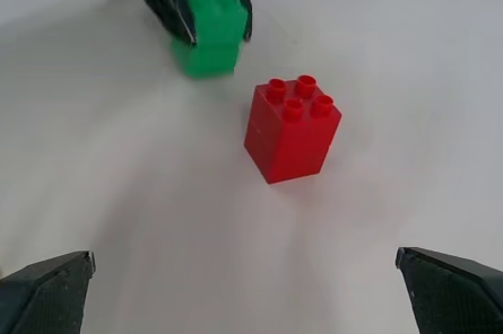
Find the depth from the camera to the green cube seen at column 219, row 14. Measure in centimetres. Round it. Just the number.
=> 24
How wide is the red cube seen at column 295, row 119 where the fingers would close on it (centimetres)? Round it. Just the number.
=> 4
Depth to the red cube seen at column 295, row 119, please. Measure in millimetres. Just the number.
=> 202
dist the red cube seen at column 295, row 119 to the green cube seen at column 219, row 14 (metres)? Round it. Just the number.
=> 0.09
